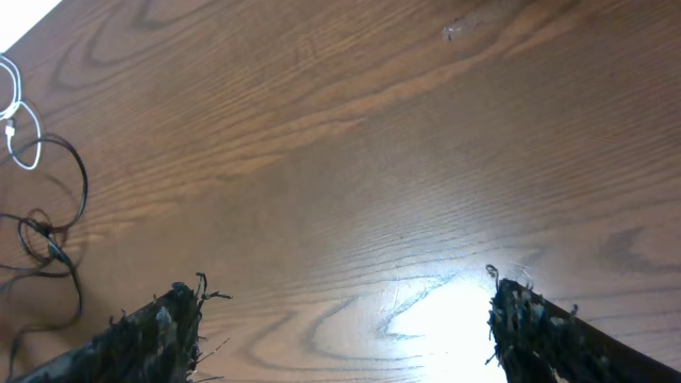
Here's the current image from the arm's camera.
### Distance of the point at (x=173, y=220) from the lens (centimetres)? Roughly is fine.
47 centimetres

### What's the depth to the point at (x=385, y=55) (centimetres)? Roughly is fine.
35 centimetres

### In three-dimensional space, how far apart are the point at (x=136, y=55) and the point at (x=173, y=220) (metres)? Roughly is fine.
0.23 metres

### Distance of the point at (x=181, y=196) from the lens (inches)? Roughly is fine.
18 inches

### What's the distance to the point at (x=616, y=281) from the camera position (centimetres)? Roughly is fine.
30 centimetres

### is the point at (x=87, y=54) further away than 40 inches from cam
no

